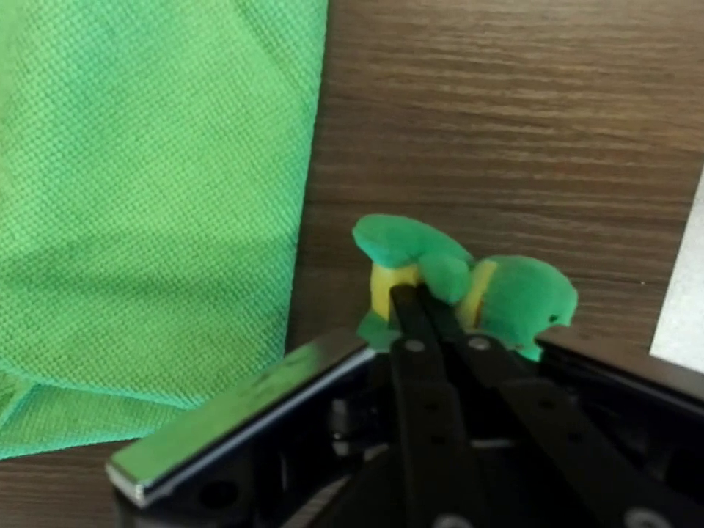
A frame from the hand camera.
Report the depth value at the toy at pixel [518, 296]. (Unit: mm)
149

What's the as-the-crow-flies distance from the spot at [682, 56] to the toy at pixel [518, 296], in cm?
9.7

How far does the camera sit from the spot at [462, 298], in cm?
15.4

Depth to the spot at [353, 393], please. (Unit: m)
0.115

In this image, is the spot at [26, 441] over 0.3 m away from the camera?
No

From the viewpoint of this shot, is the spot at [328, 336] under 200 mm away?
Yes

